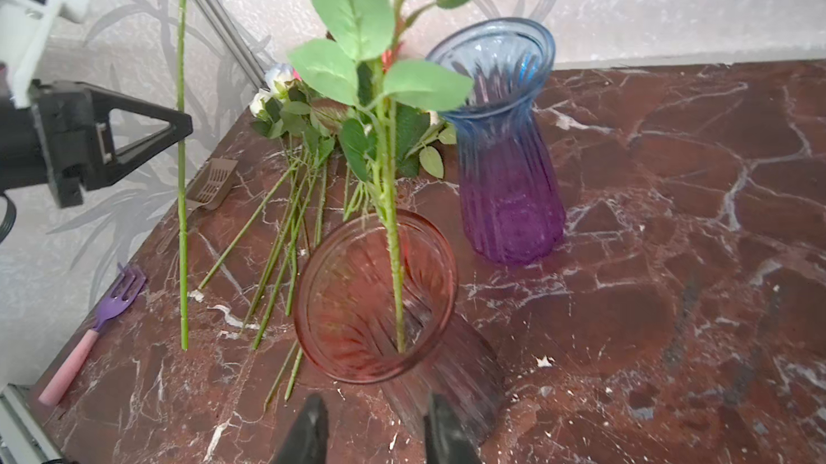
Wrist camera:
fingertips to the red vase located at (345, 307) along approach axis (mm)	125
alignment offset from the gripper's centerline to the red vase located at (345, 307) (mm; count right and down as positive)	(-13, 82)
